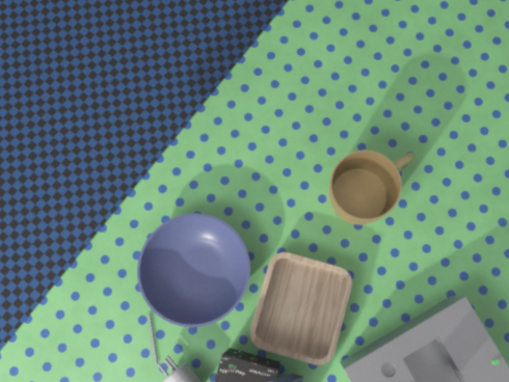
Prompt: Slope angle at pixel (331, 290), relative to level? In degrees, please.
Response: ~0 deg

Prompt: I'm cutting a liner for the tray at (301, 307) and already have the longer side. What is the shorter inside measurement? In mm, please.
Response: ~84 millimeters

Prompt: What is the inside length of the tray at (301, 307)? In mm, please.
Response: ~98 millimeters

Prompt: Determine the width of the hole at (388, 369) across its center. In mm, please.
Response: ~16 millimeters

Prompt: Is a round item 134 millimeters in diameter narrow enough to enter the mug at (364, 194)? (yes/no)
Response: no

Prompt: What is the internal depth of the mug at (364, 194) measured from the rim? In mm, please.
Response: ~64 millimeters

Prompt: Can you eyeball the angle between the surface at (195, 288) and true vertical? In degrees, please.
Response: ~90 deg

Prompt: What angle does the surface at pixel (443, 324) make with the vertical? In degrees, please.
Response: ~90 deg

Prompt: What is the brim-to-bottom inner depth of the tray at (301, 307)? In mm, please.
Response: ~23 millimeters

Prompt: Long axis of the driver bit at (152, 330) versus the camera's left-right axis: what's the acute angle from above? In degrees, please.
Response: ~80 deg

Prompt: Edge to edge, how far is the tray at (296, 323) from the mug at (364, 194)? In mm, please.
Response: ~52 millimeters

